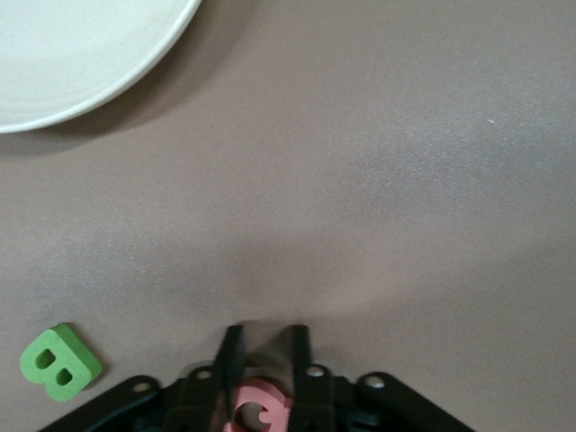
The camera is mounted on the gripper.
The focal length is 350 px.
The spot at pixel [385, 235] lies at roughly 6.1 inches from the camera.
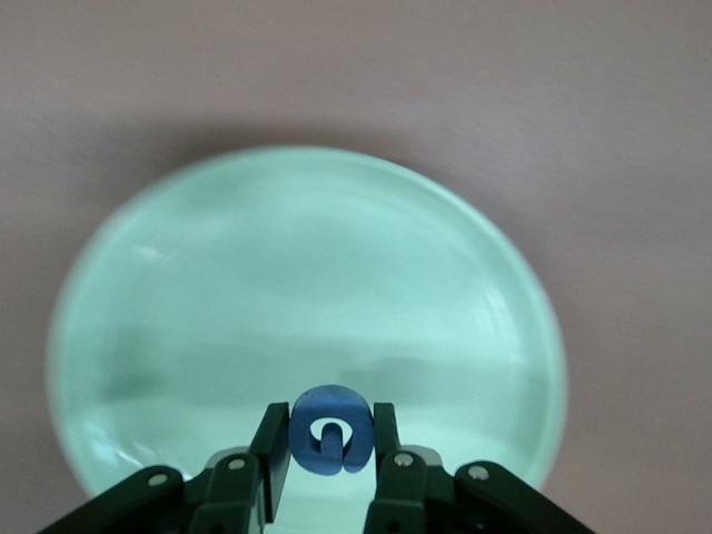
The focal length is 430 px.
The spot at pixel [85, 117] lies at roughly 6.7 inches from the camera.
